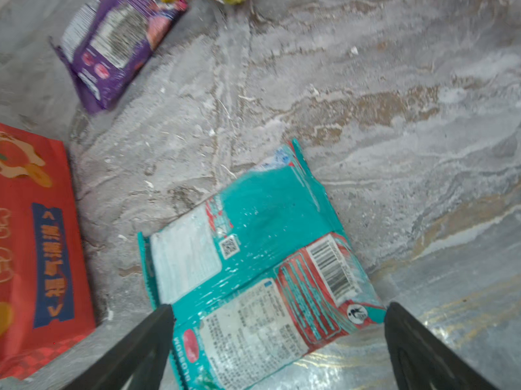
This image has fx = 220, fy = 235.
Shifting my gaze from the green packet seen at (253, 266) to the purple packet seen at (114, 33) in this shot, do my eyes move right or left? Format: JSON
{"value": "left"}
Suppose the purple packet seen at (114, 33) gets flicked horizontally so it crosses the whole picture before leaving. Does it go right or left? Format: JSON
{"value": "right"}
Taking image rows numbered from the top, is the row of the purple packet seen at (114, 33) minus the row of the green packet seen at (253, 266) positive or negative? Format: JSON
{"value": "negative"}
